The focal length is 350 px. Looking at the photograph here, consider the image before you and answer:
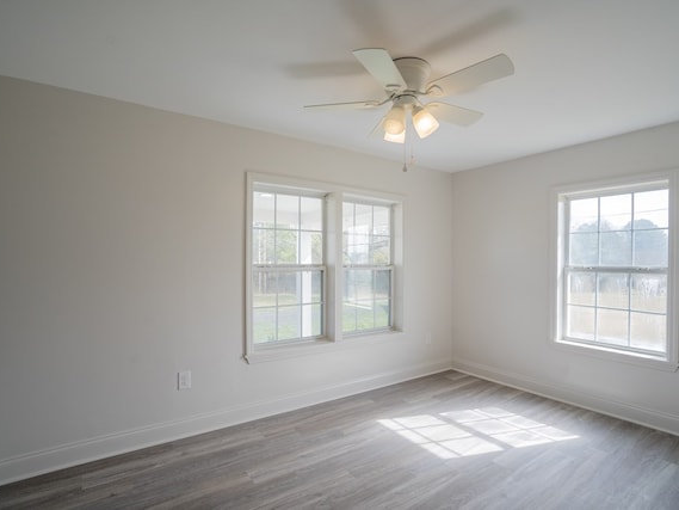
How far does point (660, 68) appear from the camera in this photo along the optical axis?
6.65ft

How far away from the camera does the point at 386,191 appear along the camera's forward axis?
152 inches

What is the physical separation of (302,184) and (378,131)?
1.08 m

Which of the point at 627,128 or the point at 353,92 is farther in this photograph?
the point at 627,128

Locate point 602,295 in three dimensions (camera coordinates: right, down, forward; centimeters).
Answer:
(245, 38, 333)

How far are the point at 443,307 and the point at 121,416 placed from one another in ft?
11.5

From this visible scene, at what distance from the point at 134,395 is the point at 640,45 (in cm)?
369

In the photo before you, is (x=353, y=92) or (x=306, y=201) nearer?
(x=353, y=92)

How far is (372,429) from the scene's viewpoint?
9.36 ft

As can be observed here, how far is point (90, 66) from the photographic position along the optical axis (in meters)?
2.00

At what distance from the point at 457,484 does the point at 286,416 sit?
149 cm

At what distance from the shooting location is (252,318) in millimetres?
2989

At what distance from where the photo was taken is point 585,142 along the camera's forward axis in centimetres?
332

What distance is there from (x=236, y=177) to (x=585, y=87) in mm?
2543

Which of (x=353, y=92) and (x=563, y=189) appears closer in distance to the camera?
(x=353, y=92)

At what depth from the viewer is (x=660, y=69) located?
6.69 ft

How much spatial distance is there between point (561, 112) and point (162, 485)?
3.70m

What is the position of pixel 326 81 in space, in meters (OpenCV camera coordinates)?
(-0.08, -1.08, 2.19)

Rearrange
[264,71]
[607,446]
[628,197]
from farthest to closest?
1. [628,197]
2. [607,446]
3. [264,71]

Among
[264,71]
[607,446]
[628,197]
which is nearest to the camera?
[264,71]

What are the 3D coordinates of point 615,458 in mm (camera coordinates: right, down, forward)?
(1914, 1410, 2472)

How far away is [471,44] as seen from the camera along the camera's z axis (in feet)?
5.93

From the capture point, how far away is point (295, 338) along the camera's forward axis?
133 inches
